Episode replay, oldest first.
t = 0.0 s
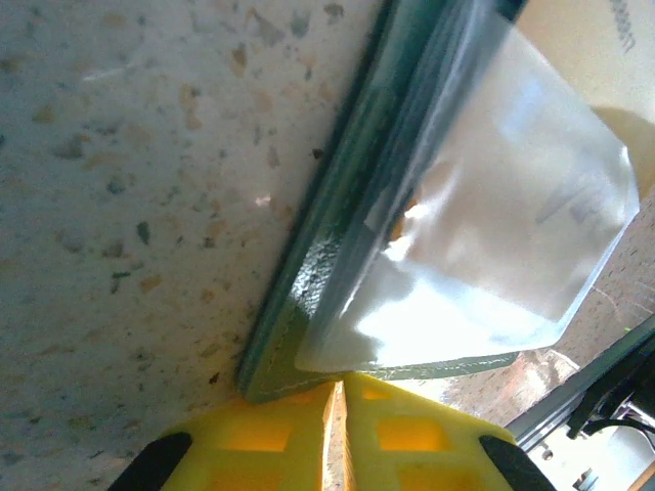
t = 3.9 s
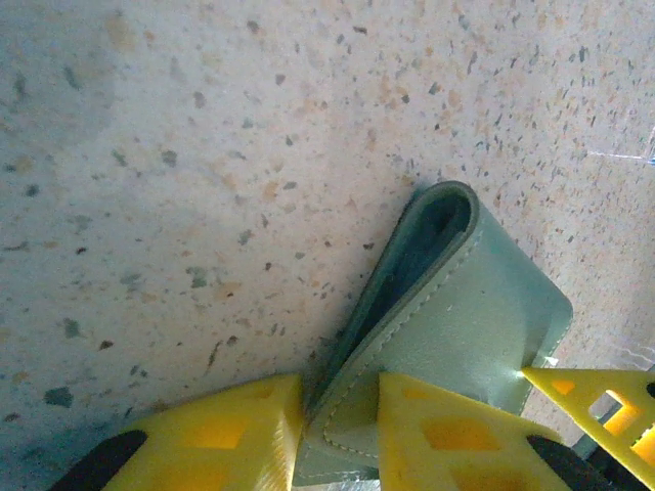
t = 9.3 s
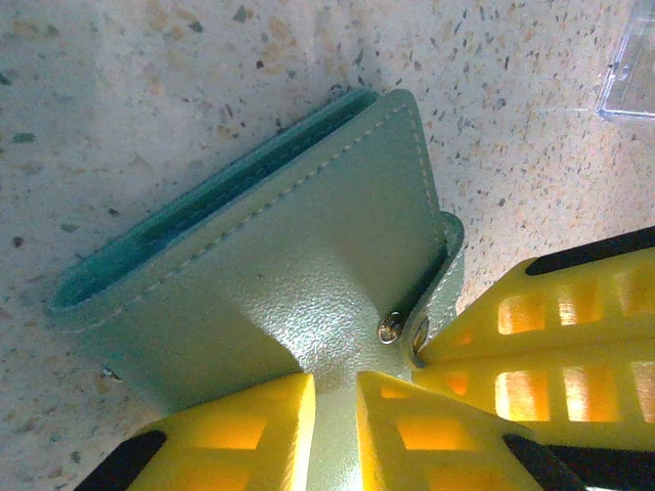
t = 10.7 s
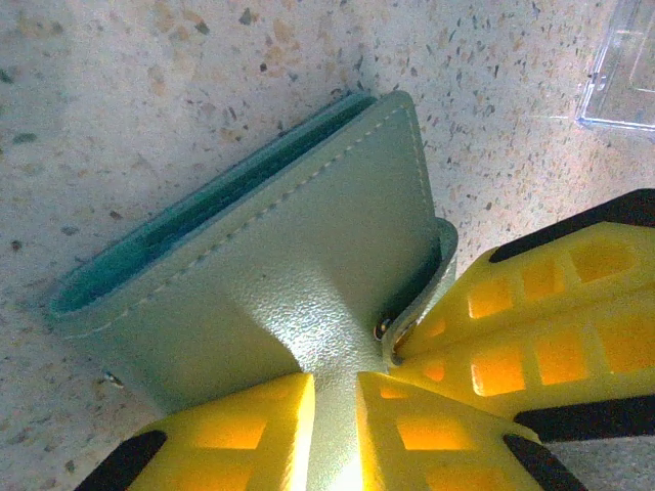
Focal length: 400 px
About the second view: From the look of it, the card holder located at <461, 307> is 9.3 cm from the camera.
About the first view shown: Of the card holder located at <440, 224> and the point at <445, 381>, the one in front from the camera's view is the card holder located at <440, 224>.
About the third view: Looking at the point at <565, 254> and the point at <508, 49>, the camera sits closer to the point at <565, 254>.
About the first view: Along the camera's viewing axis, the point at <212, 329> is 6.3 cm out.
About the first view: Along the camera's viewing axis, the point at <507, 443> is 6.0 cm out.
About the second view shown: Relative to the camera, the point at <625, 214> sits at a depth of 19.6 cm.
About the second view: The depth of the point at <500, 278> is 9.8 cm.
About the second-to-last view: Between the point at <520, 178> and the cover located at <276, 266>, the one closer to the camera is the cover located at <276, 266>.
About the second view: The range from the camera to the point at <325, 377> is 9.4 cm.
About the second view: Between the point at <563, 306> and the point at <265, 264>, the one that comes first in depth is the point at <265, 264>.
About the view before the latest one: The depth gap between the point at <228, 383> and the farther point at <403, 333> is 2.2 cm.
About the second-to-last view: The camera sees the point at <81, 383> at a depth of 7.4 cm.
